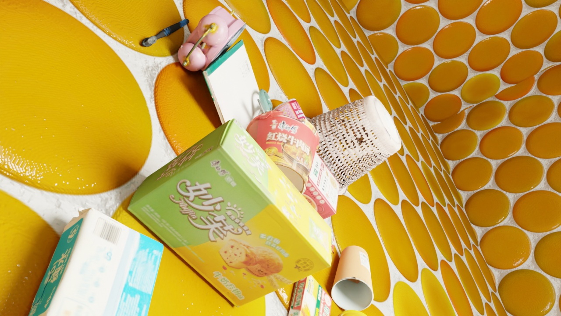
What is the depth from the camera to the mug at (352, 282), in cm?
80.4
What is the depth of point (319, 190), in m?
0.866
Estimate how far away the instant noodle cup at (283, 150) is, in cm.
71.1
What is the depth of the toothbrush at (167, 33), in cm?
71.7
